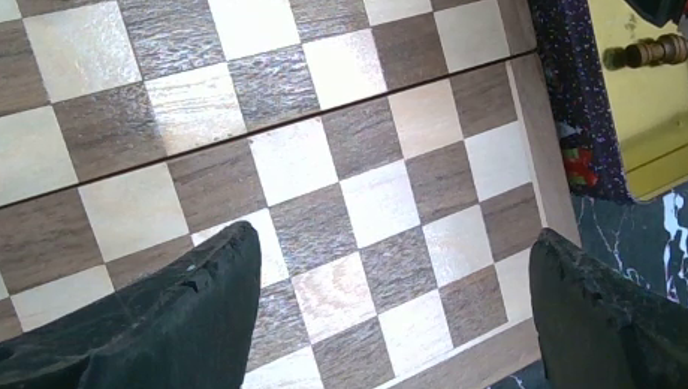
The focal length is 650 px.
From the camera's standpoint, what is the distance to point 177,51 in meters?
0.240

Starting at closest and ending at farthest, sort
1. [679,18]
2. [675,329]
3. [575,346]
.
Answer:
[675,329] < [575,346] < [679,18]

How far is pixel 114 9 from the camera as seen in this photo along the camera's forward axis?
23.1 centimetres

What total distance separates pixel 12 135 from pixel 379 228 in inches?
5.46

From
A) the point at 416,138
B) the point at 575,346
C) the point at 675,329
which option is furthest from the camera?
the point at 416,138

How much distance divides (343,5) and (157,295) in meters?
0.186

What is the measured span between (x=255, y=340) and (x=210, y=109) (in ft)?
0.298

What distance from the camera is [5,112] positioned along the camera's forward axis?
0.223 meters

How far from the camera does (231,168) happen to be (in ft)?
0.820

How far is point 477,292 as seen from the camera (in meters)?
0.295

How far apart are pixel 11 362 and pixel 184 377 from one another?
3.0 cm

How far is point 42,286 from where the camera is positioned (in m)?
0.231

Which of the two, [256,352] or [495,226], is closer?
[256,352]

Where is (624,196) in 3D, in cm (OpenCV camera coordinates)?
(12.8, 0.1, 28.4)

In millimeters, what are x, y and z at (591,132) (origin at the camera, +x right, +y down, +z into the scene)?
(115, -29, 289)

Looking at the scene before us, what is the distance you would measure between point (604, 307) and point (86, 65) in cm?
19.7

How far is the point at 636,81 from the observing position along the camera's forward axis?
345 mm

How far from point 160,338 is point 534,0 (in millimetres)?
257

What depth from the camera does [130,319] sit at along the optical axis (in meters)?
0.092

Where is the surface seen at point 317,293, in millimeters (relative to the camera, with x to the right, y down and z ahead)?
(-10, 40, 267)

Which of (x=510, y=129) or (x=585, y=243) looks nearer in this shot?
(x=510, y=129)

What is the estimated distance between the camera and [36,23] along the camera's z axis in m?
0.223

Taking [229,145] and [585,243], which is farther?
[585,243]
